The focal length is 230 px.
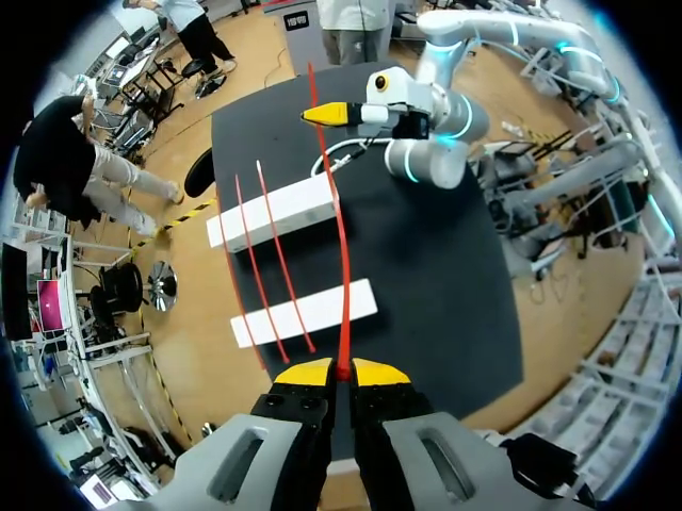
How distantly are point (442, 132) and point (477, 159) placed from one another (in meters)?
1.052

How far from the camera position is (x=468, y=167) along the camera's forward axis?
52.8cm

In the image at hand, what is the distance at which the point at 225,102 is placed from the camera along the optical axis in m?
1.382

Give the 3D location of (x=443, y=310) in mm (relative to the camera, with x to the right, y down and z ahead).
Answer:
(236, 114, 502)

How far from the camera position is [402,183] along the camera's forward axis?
52.5 cm

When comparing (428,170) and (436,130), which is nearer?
(436,130)

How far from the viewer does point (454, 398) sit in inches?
18.96

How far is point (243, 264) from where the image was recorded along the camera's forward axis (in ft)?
1.694

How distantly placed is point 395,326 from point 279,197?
1.236ft

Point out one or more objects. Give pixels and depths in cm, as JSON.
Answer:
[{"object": "blocks", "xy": [288, 210], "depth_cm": 40.8}]

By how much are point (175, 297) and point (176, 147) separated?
129.2 cm

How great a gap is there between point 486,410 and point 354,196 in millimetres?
1761

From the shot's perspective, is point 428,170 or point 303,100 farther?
point 303,100

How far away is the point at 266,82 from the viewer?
139.5 centimetres

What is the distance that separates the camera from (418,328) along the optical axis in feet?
1.639

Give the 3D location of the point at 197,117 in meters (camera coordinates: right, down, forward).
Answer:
(-1.333, -1.309, 1.380)

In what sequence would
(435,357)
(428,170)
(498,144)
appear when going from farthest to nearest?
1. (498,144)
2. (435,357)
3. (428,170)

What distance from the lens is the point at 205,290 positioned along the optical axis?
127.7 centimetres
